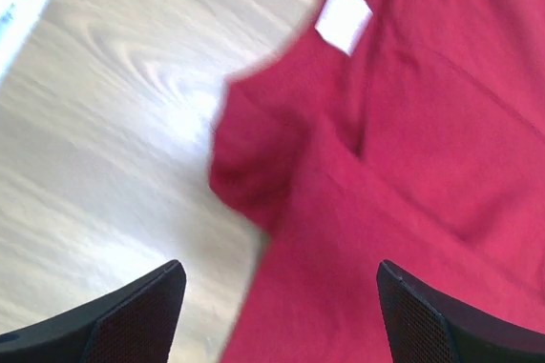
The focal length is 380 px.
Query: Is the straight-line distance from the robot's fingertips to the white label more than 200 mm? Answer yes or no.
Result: no
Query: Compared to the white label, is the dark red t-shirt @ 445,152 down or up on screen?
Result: down
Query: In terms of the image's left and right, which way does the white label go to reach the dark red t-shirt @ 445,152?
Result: right
